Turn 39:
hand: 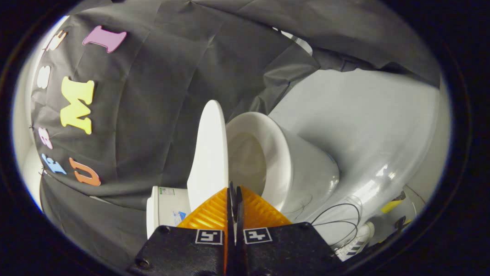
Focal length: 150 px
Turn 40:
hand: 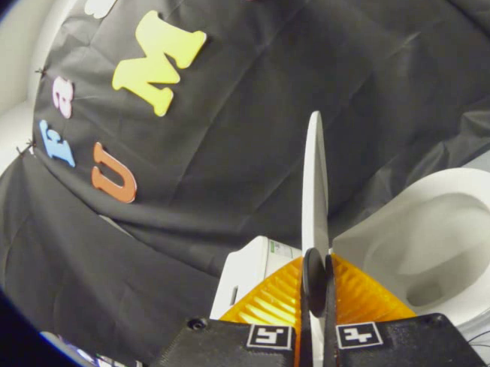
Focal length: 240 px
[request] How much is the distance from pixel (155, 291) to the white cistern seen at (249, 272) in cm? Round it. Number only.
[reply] 125
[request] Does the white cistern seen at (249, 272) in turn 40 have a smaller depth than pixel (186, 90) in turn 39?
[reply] yes
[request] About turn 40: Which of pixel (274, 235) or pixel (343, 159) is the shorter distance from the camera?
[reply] pixel (343, 159)
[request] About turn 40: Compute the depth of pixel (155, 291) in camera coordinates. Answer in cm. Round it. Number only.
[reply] 142
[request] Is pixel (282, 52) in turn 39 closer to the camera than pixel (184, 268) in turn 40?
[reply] yes
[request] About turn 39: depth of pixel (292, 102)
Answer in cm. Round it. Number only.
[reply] 89
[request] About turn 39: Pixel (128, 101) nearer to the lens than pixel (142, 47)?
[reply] no
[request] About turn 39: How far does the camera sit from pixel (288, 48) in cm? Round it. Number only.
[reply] 69
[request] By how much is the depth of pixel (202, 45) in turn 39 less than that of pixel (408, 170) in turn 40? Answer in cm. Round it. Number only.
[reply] 26
